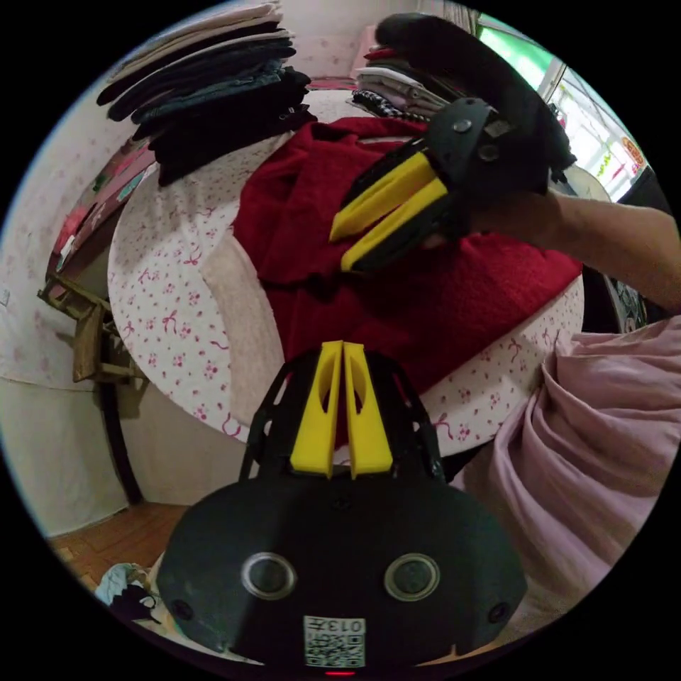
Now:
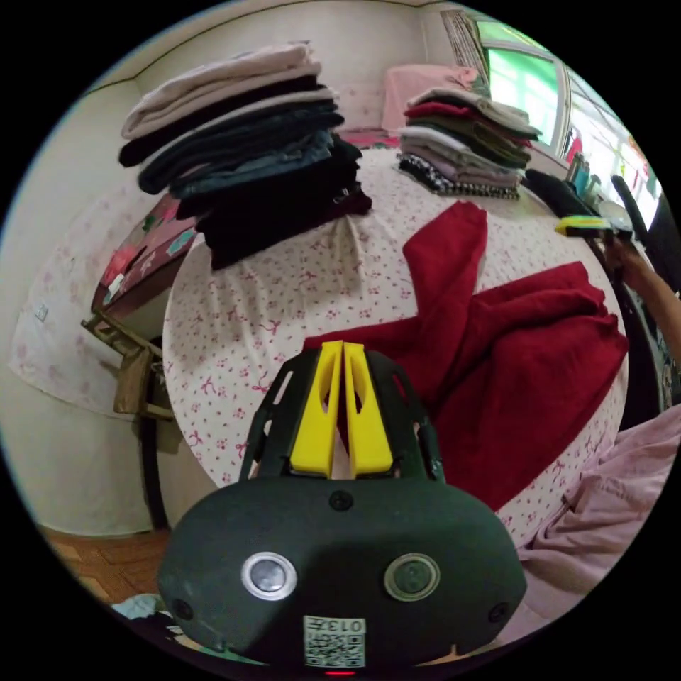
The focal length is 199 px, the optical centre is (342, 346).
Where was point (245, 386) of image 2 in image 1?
[177, 263]
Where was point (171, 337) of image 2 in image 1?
[116, 252]
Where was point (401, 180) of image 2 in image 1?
[352, 109]
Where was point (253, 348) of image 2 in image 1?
[189, 232]
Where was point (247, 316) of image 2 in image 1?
[187, 210]
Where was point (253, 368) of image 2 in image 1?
[186, 246]
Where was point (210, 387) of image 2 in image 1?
[146, 276]
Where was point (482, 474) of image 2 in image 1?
[418, 311]
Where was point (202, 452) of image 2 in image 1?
[133, 341]
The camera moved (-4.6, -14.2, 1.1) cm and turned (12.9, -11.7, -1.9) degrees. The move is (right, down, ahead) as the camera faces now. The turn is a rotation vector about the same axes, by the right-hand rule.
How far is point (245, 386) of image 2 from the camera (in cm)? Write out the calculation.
Match in image 1: (177, 263)
Lens distortion: too large to triangulate
Estimated depth ~ 29.6 cm
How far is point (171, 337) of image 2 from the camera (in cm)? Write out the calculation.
Match in image 1: (116, 252)
Lens distortion: too large to triangulate
Estimated depth ~ 37.1 cm
